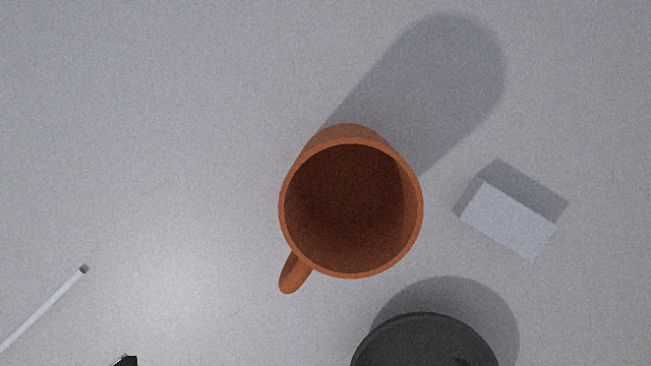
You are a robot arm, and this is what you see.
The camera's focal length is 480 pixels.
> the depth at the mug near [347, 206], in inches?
14 in.
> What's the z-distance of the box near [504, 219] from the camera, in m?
0.32 m.
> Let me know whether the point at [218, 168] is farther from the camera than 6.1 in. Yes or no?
Yes.
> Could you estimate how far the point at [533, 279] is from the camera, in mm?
355 mm.
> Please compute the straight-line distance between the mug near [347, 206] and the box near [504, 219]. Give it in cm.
11 cm.
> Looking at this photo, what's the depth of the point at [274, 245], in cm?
36 cm.
